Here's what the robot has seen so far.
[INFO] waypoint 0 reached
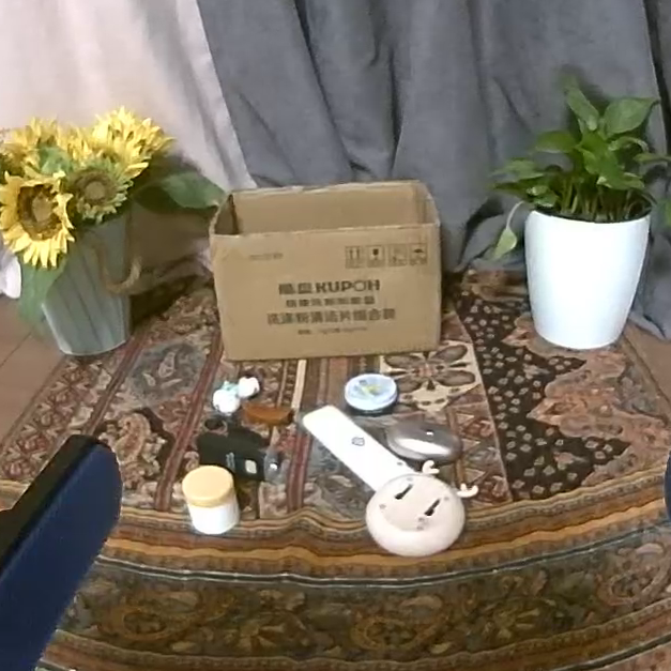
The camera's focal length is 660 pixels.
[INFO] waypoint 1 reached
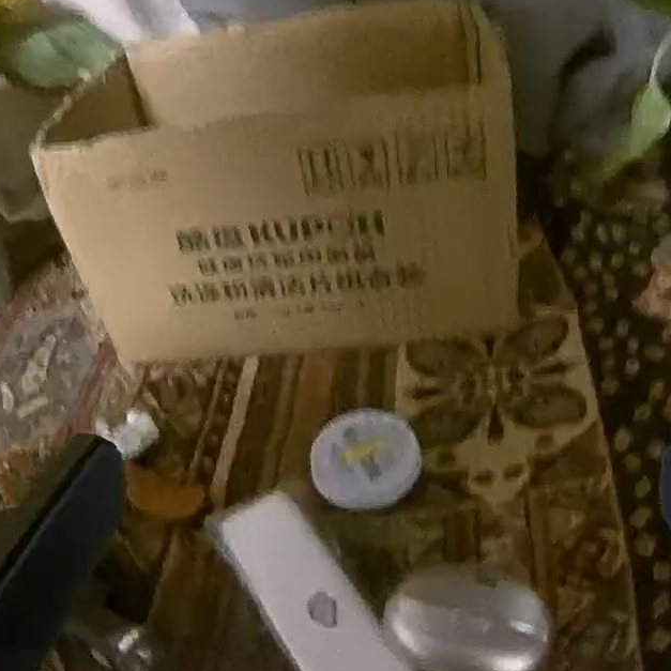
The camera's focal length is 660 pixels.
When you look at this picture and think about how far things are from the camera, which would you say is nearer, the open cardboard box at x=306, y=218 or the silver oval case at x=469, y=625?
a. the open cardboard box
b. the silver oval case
b.
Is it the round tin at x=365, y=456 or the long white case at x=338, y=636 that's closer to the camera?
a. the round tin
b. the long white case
b.
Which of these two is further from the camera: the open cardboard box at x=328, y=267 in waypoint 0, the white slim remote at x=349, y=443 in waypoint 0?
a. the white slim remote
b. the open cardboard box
b.
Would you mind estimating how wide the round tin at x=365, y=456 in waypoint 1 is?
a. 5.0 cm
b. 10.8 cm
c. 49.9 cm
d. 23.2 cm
a.
